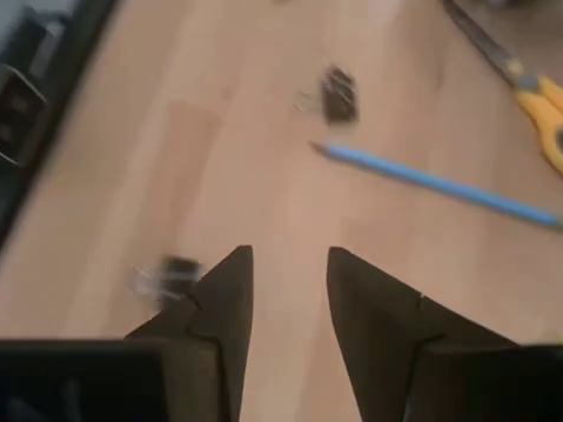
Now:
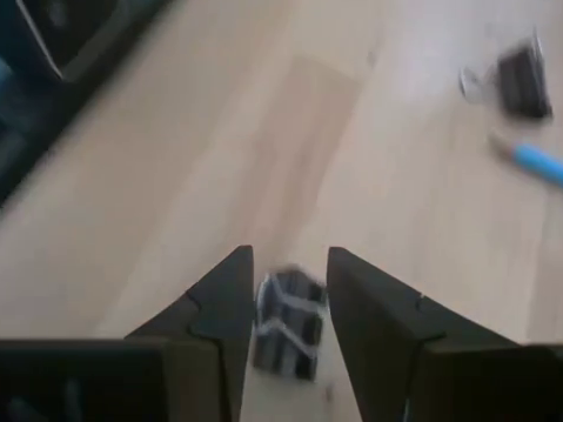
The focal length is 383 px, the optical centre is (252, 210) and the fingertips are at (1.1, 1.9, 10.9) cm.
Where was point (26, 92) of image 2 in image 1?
out of view
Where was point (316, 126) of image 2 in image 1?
[191, 154]
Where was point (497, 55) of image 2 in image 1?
[320, 76]
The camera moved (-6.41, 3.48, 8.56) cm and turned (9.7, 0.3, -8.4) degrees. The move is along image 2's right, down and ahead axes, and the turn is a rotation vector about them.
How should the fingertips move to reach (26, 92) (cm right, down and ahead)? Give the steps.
In image 1: out of view, so can't triangulate
Estimated depth ≈ 13.2 cm
Right of the camera = (x - centre x) * depth / focal length = (26 - 252) * 13.2 / 383 = -7.8 cm
Down from the camera = (y - centre y) * depth / focal length = (92 - 210) * 13.2 / 383 = -4.1 cm
Offset = (right, down, depth) - fingertips = (-7.8, -4.1, 13.2) - (1.1, 1.9, 10.9) = (-8.9, -6.0, 2.3) cm
Between the fingers? no
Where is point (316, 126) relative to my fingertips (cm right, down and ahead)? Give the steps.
In image 1: (191, 154)
Lens distortion: small
With the camera's turn undone = (191, 154) rotated by (-9.7, -0.3, 8.4) degrees = (194, 211)
Shift in x = 194 - 316 = -122 px
Pixels from centre = 194 - 252 = -58 px
Depth = (focal length * move right - pixels from centre * move ahead) / shift = (383 * (-6.41) - (-58) * 8.56) / (-122) = (-2455.03 - (-496.48)) / (-122) = -1958.55 / (-122) = 16.1 cm
Right of the camera = (x - centre x) * depth / focal length = (316 - 252) * 16.1 / 383 = 2.7 cm
Down from the camera = (y - centre y) * depth / focal length = (126 - 210) * 16.1 / 383 = -3.5 cm
Offset = (right, down, depth) - fingertips = (2.7, -3.5, 16.1) - (1.1, 1.9, 10.9) = (1.6, -5.4, 5.2) cm
Between the fingers? no
